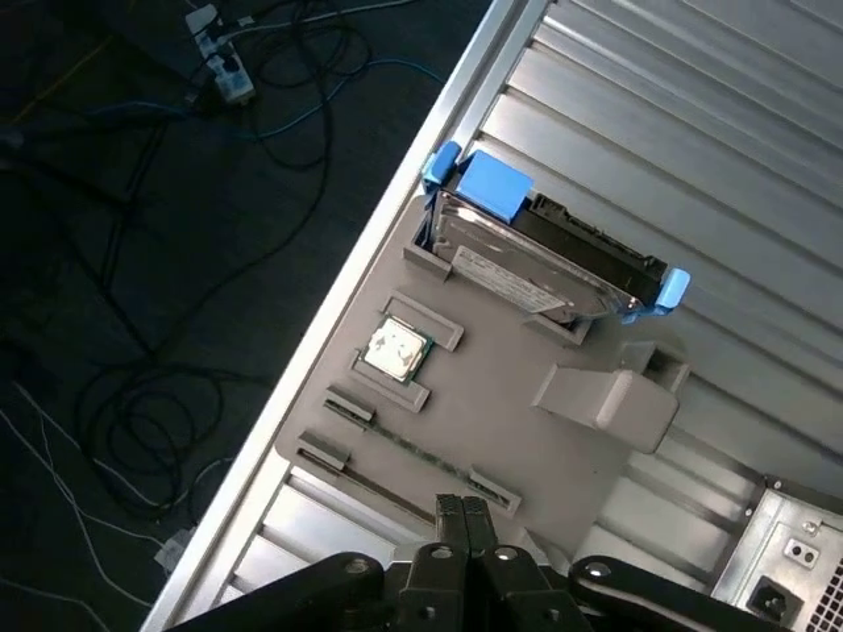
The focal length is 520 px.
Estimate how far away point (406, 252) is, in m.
0.338
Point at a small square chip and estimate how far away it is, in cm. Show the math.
Location: (397, 349)
Edge pixels: (373, 335), (421, 363)
Apparent span = √((421 - 373)² + (363 - 335)²) = 56 px
Actual span ≈ 3.7 cm
Distance = focal length · actual span / apparent span = 520 · 3.7 / 56 = 34.4 cm
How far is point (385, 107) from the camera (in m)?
1.196
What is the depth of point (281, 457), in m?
0.364
